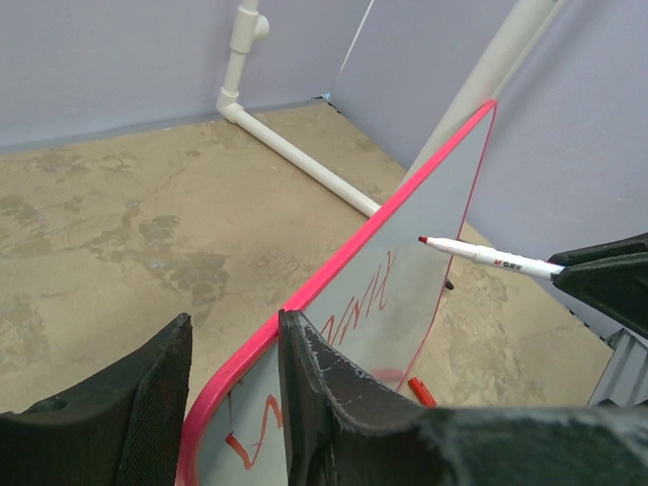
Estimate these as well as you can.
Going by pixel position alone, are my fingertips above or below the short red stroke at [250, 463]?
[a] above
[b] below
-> a
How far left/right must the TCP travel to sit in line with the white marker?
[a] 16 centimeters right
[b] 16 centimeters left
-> a
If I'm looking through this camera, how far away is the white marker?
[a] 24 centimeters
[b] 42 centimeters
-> a
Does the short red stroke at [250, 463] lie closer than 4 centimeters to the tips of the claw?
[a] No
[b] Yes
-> a
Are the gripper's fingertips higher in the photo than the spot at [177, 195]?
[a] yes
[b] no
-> b
